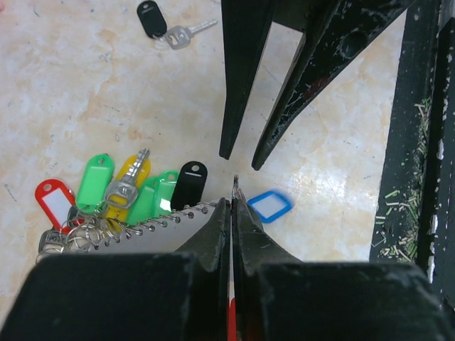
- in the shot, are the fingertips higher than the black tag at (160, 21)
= no
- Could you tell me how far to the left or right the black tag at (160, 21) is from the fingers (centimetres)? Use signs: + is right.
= -7.2
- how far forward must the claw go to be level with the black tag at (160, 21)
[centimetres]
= 20.3
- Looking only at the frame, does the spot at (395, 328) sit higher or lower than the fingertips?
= lower
